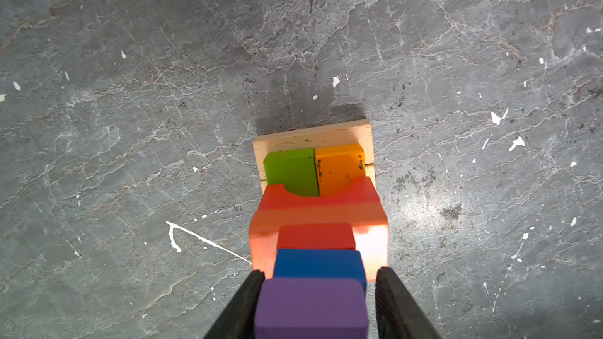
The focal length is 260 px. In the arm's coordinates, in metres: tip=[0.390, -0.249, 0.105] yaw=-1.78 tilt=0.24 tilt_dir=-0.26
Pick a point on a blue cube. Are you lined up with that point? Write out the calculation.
Blue cube: pixel (318, 263)
Spot straight below the gripper: (319, 288)
Error right in the image: about 0.000 m
Error up in the image: about 0.014 m
Image right, in the arm's axes = (cos(yaw), sin(yaw)) = (cos(-1.78), sin(-1.78)) = (-0.208, -0.978)
Image up, in the arm's axes = (-sin(yaw), cos(yaw)) = (0.978, -0.208)
Move = error right * image right + error up * image up = 0.000 * (-0.208, -0.978) + 0.014 * (0.978, -0.208) = (0.014, -0.003) m
Target = tip + move = (0.390, -0.249) + (0.014, -0.003) = (0.404, -0.252) m
Length of the move = sqrt(0.014^2 + (-0.003)^2) = 0.014 m
Lined up (within 0.02 m)? 0.014 < 0.02, so yes
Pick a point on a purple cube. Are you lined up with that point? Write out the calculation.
Purple cube: pixel (310, 320)
Spot straight below the gripper: (319, 288)
Error right in the image: about -0.003 m
Error up in the image: about 0.015 m, after correcting for the viewing angle (in raw pixels, the point is below the landing spot)
Image right, in the arm's axes = (cos(yaw), sin(yaw)) = (cos(-1.78), sin(-1.78)) = (-0.208, -0.978)
Image up, in the arm's axes = (-sin(yaw), cos(yaw)) = (0.978, -0.208)
Move = error right * image right + error up * image up = -0.003 * (-0.208, -0.978) + 0.015 * (0.978, -0.208) = (0.015, 0.000) m
Target = tip + move = (0.390, -0.249) + (0.015, 0.000) = (0.405, -0.249) m
Length of the move = sqrt(0.015^2 + 0.000^2) = 0.015 m
Lined up (within 0.02 m)? 0.015 < 0.02, so yes
